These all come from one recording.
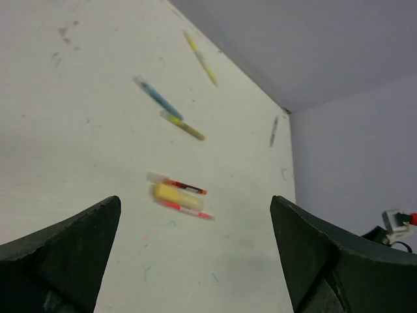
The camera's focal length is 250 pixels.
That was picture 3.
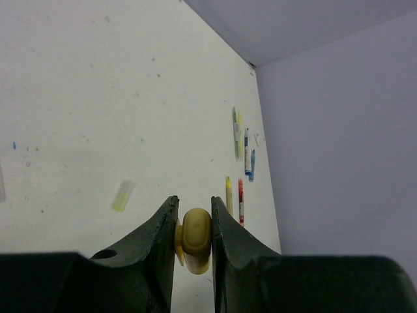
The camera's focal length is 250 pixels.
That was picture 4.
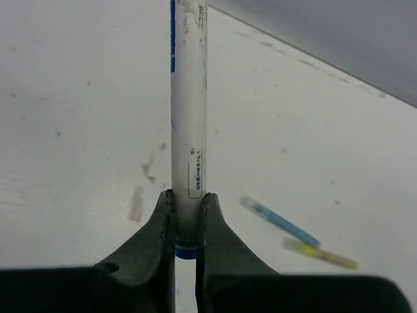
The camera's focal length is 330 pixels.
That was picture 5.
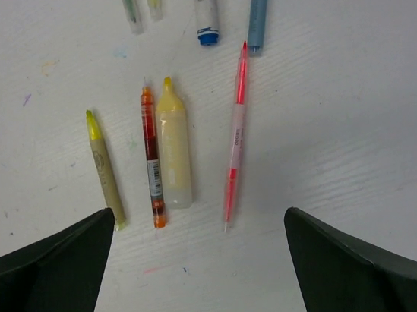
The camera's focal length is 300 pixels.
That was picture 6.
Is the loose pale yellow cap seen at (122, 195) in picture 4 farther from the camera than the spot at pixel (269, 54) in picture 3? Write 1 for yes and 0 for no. 0
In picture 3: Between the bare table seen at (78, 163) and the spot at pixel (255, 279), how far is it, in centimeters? 48.0
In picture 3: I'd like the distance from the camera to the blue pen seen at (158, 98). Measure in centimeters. 46.7
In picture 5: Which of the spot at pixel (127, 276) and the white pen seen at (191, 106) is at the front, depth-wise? spot at pixel (127, 276)
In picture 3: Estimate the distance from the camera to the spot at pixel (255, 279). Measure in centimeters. 60.3
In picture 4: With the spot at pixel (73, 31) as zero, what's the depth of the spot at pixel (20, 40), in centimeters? -5.2
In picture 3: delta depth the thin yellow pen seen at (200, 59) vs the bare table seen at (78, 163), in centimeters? 26.7
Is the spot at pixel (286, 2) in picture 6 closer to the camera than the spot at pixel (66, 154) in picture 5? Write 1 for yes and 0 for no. 1
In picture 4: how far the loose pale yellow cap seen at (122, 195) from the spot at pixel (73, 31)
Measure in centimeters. 20.2
